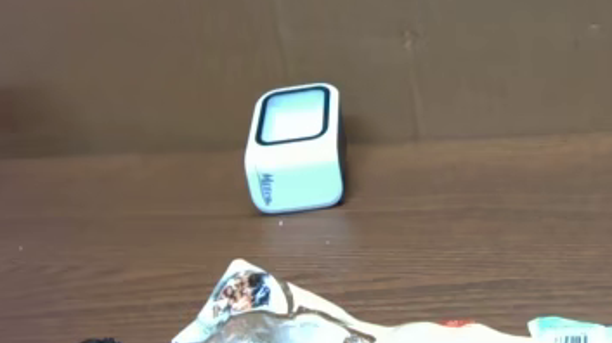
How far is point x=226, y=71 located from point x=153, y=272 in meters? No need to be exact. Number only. 0.29
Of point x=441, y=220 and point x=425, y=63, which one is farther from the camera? point x=425, y=63
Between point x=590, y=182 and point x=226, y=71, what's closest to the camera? point x=590, y=182
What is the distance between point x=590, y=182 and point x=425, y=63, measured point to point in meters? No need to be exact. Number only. 0.22
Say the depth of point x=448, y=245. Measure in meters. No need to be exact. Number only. 0.44
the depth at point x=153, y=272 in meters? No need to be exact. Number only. 0.51
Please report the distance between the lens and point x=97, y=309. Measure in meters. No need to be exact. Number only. 0.48
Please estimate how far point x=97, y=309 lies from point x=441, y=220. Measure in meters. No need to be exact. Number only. 0.29
